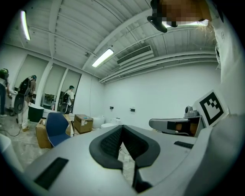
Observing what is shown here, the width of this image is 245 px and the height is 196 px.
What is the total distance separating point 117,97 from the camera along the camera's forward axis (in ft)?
8.963

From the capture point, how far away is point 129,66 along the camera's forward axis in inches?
78.66

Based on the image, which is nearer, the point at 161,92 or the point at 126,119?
the point at 161,92

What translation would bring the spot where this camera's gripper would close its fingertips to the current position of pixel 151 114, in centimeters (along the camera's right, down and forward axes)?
(90.6, 50.0, 155.6)

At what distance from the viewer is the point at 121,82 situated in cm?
278.2

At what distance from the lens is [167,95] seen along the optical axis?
147.9 centimetres

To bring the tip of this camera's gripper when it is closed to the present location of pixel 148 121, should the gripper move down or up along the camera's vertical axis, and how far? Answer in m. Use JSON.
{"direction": "down", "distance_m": 0.725}

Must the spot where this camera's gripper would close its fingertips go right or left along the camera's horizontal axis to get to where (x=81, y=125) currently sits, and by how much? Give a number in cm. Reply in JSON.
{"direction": "left", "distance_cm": 135.3}

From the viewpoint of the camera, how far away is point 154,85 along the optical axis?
1774 mm

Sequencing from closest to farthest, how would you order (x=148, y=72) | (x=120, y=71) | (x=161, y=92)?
(x=161, y=92), (x=148, y=72), (x=120, y=71)

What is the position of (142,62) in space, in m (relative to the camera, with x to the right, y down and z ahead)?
(0.657, -1.127, 1.690)

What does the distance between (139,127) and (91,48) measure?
125.90 inches

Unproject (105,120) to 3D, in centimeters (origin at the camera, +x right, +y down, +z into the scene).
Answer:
(-89.8, 126.9, 295.9)

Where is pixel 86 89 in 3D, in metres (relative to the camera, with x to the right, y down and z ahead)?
(-1.932, -0.435, 2.886)

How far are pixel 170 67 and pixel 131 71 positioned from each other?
1439 mm

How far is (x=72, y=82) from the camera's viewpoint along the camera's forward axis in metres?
2.363

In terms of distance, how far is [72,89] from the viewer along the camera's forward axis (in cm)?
214.3

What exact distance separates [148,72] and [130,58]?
86.3 cm

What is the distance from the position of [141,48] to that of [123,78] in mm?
1570

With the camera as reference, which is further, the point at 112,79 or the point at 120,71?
the point at 112,79

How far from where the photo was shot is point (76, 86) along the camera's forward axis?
2.532m

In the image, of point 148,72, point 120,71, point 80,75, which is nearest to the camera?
point 148,72

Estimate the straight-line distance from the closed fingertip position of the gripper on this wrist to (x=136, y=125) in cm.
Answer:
206.3

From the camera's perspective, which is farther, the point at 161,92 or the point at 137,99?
the point at 137,99

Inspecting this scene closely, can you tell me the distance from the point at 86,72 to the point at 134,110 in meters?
3.219

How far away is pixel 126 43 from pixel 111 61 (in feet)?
3.424
